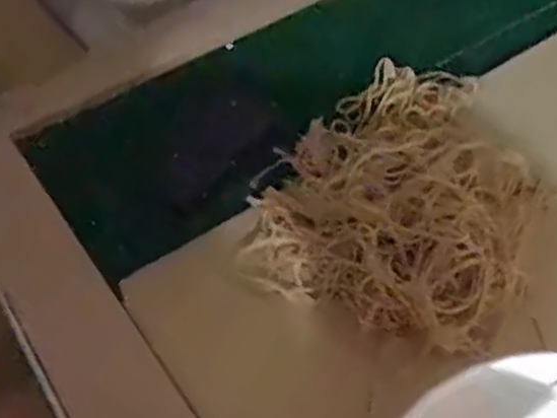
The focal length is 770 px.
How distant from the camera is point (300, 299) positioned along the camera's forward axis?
450mm

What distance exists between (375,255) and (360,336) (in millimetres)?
48

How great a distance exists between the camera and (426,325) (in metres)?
0.43

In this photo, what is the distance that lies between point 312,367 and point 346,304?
0.134 ft

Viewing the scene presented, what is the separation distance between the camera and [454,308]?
43.2 centimetres

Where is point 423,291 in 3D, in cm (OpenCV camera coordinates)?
(8.2, 4.7, 43.5)

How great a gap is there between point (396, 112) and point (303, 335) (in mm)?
175

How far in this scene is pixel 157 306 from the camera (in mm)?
457

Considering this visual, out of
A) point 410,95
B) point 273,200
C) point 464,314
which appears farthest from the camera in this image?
point 410,95

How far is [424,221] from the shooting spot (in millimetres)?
445

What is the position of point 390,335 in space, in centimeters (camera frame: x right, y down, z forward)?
(6.3, 7.2, 43.5)

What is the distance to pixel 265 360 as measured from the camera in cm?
44.5

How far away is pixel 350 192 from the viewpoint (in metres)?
0.46

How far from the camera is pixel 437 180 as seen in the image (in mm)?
465

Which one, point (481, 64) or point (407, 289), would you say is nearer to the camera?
point (407, 289)

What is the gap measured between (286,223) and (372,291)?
0.225ft

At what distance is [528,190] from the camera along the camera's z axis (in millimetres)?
494

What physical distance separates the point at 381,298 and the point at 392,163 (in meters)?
0.09

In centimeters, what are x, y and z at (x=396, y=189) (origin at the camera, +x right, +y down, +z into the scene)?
(7.0, -1.2, 45.7)

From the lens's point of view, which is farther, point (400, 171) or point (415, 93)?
point (415, 93)

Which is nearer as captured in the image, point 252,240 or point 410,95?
point 252,240

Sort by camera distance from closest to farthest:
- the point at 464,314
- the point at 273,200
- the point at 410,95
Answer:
the point at 464,314 < the point at 273,200 < the point at 410,95

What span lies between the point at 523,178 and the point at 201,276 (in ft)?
0.70
